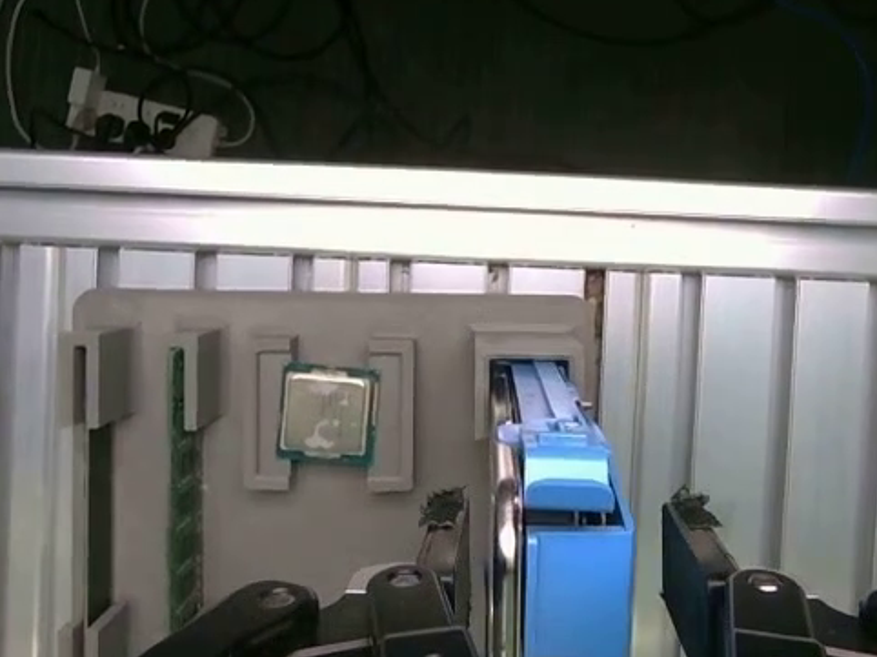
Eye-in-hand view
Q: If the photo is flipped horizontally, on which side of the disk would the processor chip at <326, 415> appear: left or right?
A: right
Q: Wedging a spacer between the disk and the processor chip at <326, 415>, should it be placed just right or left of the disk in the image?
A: left
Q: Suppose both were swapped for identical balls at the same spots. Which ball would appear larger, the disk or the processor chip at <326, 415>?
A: the disk
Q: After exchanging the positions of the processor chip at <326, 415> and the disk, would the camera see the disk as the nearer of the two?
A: no
